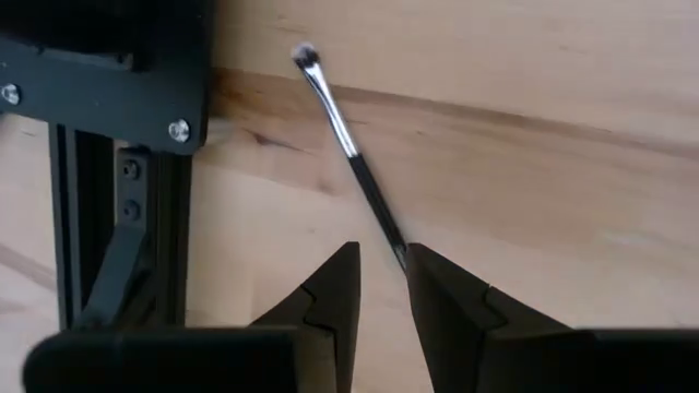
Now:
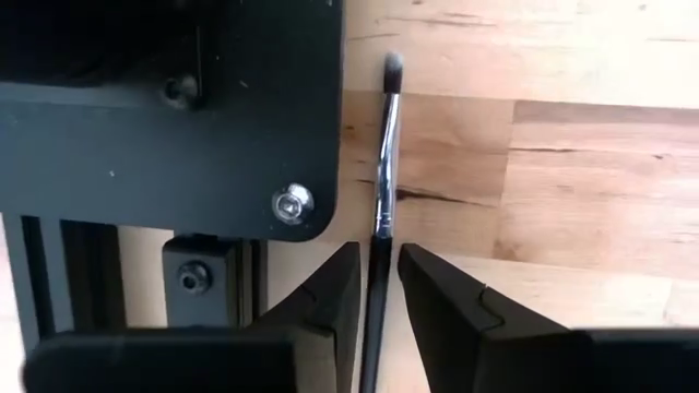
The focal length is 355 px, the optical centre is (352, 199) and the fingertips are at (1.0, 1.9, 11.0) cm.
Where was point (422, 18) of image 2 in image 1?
[284, 27]
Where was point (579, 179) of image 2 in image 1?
[370, 143]
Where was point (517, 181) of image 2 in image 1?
[333, 140]
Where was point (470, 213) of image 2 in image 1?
[305, 159]
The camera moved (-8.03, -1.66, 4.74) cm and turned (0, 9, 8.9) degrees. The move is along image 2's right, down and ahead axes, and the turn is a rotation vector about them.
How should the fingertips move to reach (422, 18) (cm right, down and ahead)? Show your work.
Same point in image 1: (284, 27)
Lens distortion: small
With the camera's turn undone = (284, 27) rotated by (0, -9, -8.9) degrees = (196, 36)
Disparity in x = 196 - 422 = -226 px
Pixels from centre = 196 - 352 = -156 px
Depth = (focal length × move right - pixels from centre × move ahead) / disparity = (355 × (-8.03) - (-156) × 4.74) / (-226) = (-2850.65 - (-739.44)) / (-226) = -2111.21 / (-226) = 9.3 cm
Right of the camera = (x - centre x) × depth / focal length = (422 - 352) × 9.3 / 355 = 1.8 cm
Down from the camera = (y - centre y) × depth / focal length = (18 - 199) × 9.3 / 355 = -4.7 cm
Offset = (right, down, depth) - fingertips = (1.8, -4.7, 9.3) - (1.0, 1.9, 11.0) = (0.8, -6.6, -1.7) cm
Is that point where the fingertips would close? no
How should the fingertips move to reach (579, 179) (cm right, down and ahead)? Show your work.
Same point in image 1: (370, 143)
Lens distortion: small
With the camera's turn undone = (370, 143) rotated by (0, -9, -8.9) degrees = (305, 145)
Disparity in x = 305 - 579 = -274 px
Pixels from centre = 305 - 352 = -47 px
Depth = (focal length × move right - pixels from centre × move ahead) / disparity = (355 × (-8.03) - (-47) × 4.74) / (-274) = (-2850.65 - (-222.78)) / (-274) = -2627.87 / (-274) = 9.6 cm
Right of the camera = (x - centre x) × depth / focal length = (579 - 352) × 9.6 / 355 = 6.1 cm
Down from the camera = (y - centre y) × depth / focal length = (179 - 199) × 9.6 / 355 = -0.5 cm
Offset = (right, down, depth) - fingertips = (6.1, -0.5, 9.6) - (1.0, 1.9, 11.0) = (5.1, -2.4, -1.4) cm
Is that point where the fingertips would close? no
